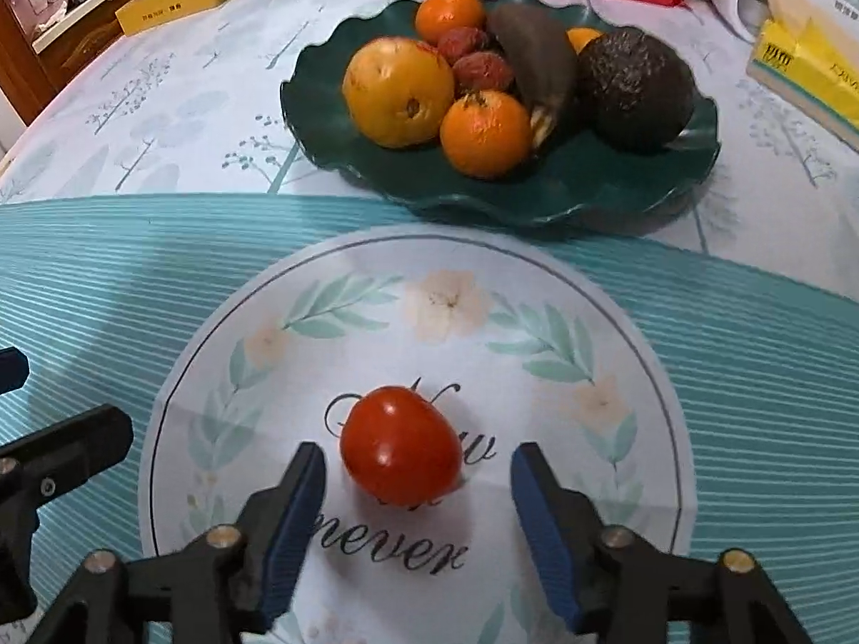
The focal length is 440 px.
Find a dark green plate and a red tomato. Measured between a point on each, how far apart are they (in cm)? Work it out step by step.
Dark green plate: at (577, 173), depth ≈ 18.1 cm
Red tomato: at (402, 450), depth ≈ 11.5 cm
Difference in the image plane ≈ 13.1 cm
Depth difference = 18.1 − 11.5 = 6.6 cm
Straight-line distance = √(difference in the image plane² + depth difference²) = √(13.1² + 6.6²) = 14.7 cm
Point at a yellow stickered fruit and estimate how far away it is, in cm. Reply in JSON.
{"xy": [398, 86], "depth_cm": 16.1}
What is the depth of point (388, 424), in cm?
11.7
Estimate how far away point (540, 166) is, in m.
0.184
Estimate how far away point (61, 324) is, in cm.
17.8
